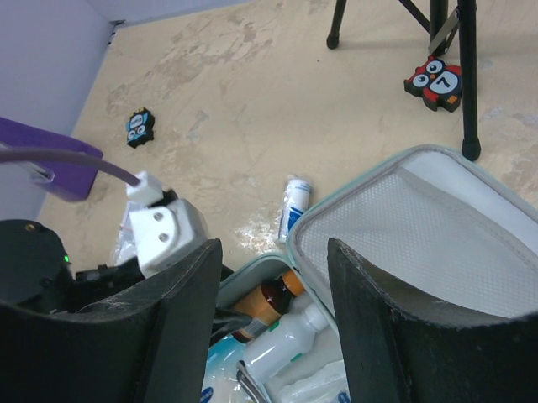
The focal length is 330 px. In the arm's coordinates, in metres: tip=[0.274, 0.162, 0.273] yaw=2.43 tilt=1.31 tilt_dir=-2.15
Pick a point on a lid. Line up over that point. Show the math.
Lid: pixel (314, 316)
Going straight down, the gripper lands at: (373, 305)
Offset right in the picture ≈ -0.054 m
Offset up in the picture ≈ -0.012 m
Picture right, in the arm's axes = (cos(yaw), sin(yaw)) = (cos(2.43), sin(2.43)) = (-0.757, 0.653)
Picture up, in the arm's axes = (-sin(yaw), cos(yaw)) = (-0.653, -0.757)
Move = offset right · picture right + offset up · picture up = -0.054 · (-0.757, 0.653) + (-0.012) · (-0.653, -0.757) = (0.049, -0.026) m
Target = tip + move = (0.274, 0.162) + (0.049, -0.026) = (0.323, 0.136) m
Length of the move = √(0.049² + (-0.026)²) = 0.055 m
Already lined up (within 0.02 m)? 0.055 ≥ 0.02, so no
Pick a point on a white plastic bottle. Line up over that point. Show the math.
White plastic bottle: pixel (288, 339)
Going straight down, the gripper lands at: (373, 305)
Offset right in the picture ≈ -0.081 m
Offset up in the picture ≈ -0.034 m
Picture right, in the arm's axes = (cos(yaw), sin(yaw)) = (cos(2.43), sin(2.43)) = (-0.757, 0.653)
Picture up, in the arm's axes = (-sin(yaw), cos(yaw)) = (-0.653, -0.757)
Move = offset right · picture right + offset up · picture up = -0.081 · (-0.757, 0.653) + (-0.034) · (-0.653, -0.757) = (0.084, -0.027) m
Target = tip + move = (0.274, 0.162) + (0.084, -0.027) = (0.358, 0.135) m
Length of the move = √(0.084² + (-0.027)²) = 0.088 m
Already lined up (within 0.02 m)? 0.088 ≥ 0.02, so no
